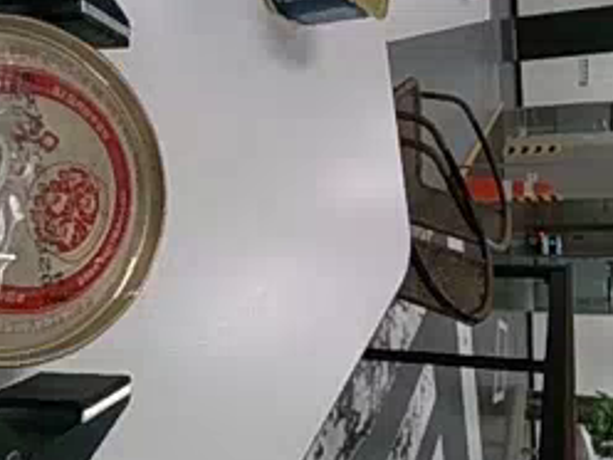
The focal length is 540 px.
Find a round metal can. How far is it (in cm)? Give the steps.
Location: (95, 204)
Edge pixels: (44, 23), (44, 359)
Span in the image = 359 - 23 = 336 px
True span: about 7.7 cm
Depth = focal length * true span / span in the image = 540 * 7.7 / 336 = 12.4 cm
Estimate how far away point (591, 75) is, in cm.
811.3
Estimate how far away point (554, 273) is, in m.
1.428
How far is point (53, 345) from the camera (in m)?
0.123
